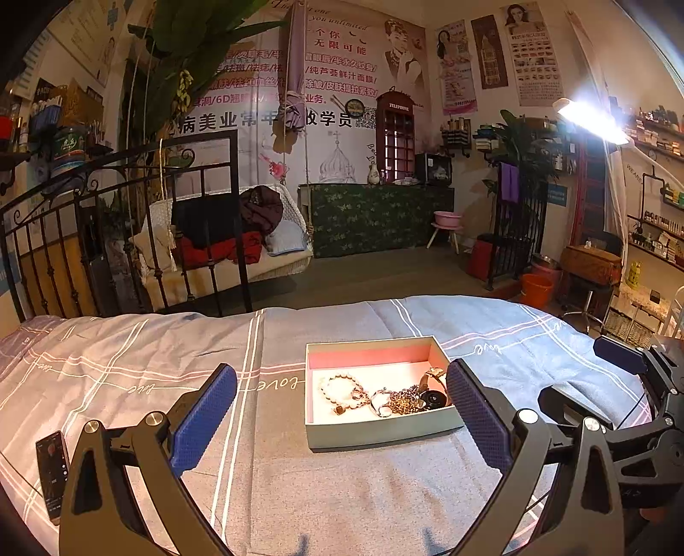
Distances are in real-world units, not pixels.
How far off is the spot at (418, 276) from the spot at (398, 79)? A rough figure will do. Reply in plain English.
2.7 m
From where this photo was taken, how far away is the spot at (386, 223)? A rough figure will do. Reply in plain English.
Depth: 2.8 m.
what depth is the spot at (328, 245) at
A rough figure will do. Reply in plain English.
2.6 m or so.
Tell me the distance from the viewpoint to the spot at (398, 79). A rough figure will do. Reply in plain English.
About 2.6 m.
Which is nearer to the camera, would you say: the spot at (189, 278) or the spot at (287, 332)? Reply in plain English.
The spot at (287, 332), it seems.
